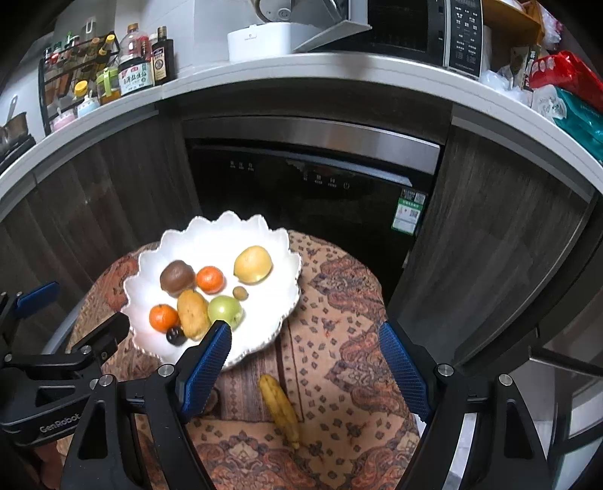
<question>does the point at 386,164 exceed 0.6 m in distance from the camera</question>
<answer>no</answer>
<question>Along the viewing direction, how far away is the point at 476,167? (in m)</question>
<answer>0.263 m</answer>
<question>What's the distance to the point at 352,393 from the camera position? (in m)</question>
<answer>0.252 m</answer>
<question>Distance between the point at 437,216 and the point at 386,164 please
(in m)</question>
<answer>0.127 m</answer>
